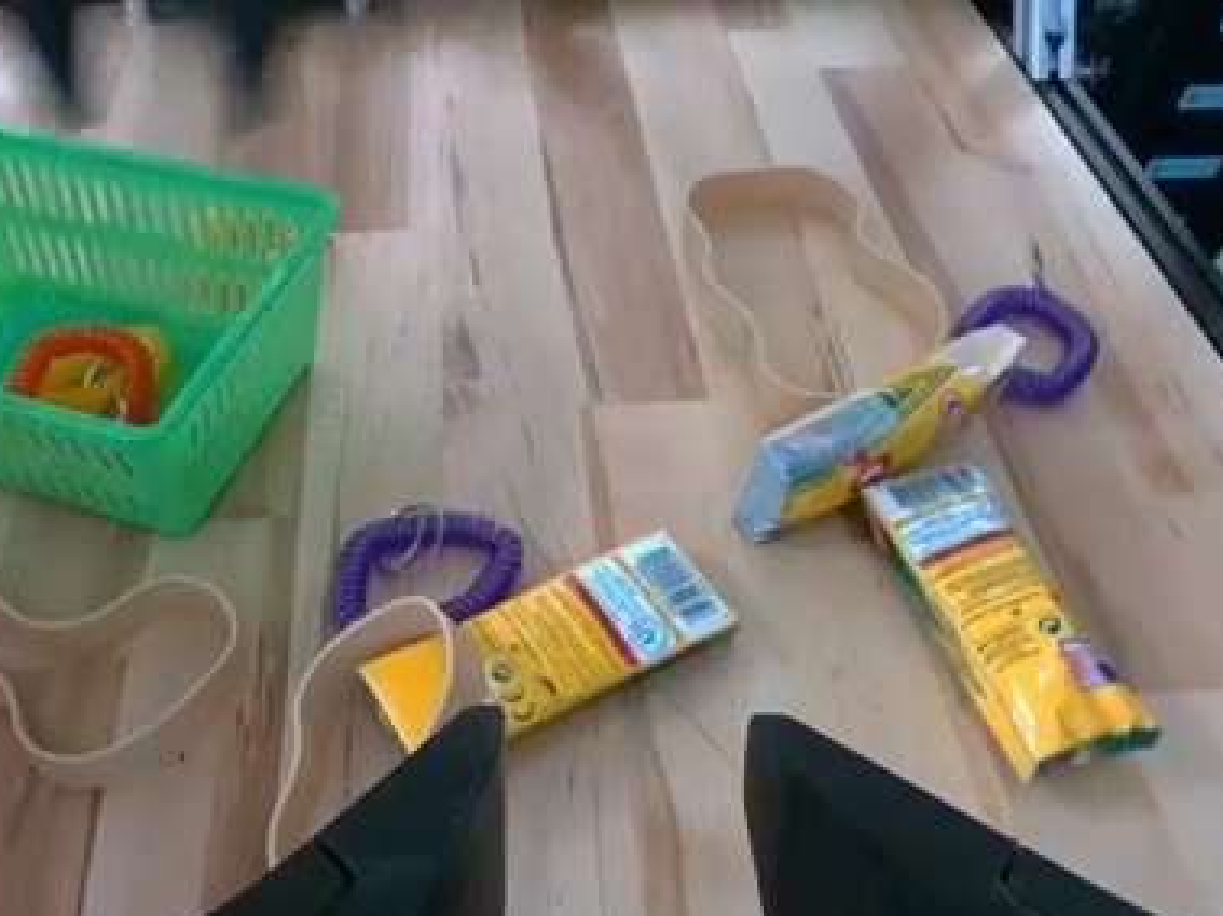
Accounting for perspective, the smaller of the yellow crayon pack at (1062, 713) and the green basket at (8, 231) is the yellow crayon pack.
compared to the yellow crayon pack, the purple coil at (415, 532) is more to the left in this shot.
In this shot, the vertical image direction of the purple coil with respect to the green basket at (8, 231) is down.
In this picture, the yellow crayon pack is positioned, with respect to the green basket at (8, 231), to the right.
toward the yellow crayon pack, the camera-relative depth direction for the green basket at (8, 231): closer
